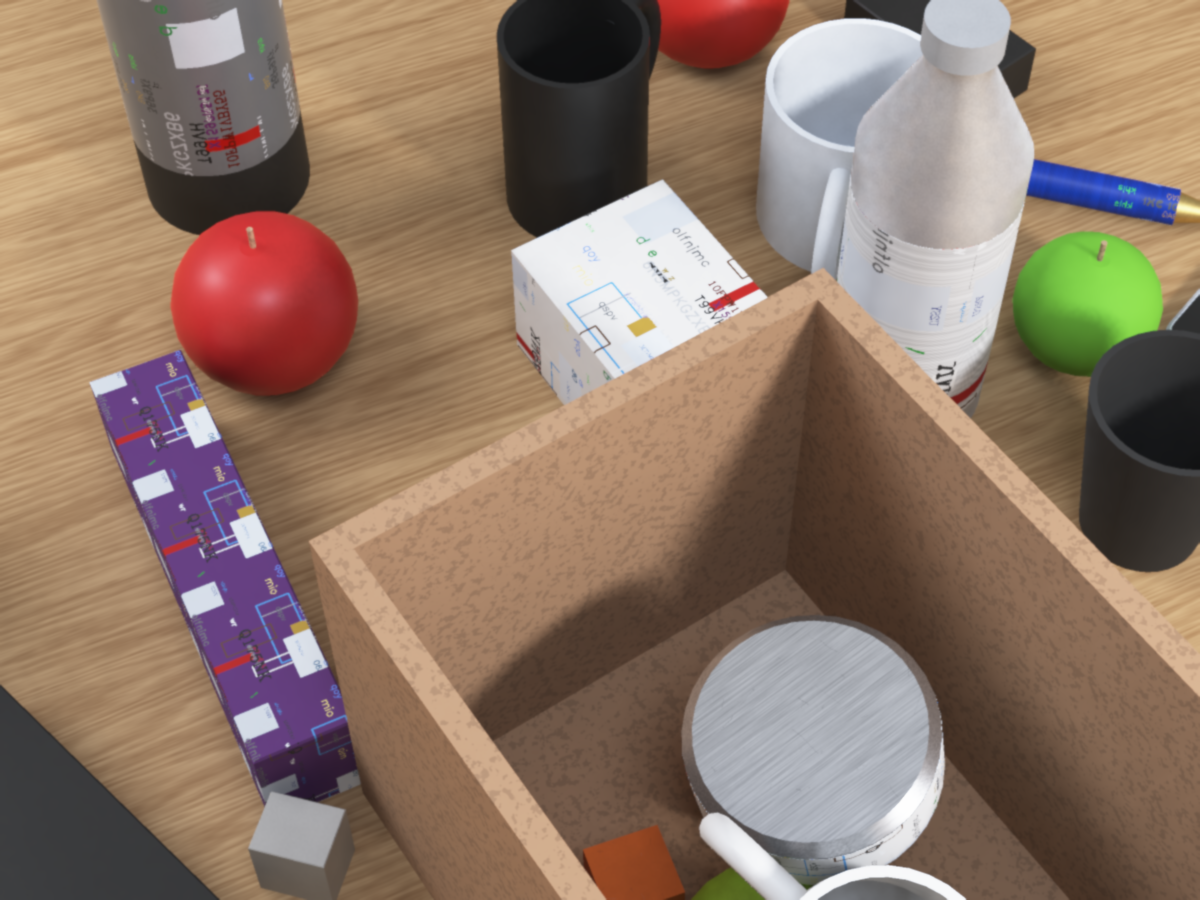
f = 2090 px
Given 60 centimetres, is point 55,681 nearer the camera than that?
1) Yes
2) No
2) No

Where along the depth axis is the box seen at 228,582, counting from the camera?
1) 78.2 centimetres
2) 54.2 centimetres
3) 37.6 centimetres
1) 78.2 centimetres

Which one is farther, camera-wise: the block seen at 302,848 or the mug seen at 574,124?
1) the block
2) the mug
2) the mug

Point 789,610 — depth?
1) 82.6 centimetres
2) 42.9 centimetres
1) 82.6 centimetres

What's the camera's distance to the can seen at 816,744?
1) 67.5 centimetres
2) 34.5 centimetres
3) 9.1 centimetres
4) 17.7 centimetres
1) 67.5 centimetres

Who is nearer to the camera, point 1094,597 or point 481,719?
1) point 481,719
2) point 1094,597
2) point 1094,597

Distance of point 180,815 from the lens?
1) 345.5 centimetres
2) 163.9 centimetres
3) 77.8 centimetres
3) 77.8 centimetres

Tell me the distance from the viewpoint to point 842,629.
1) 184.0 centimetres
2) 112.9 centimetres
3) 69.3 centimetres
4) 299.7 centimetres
3) 69.3 centimetres

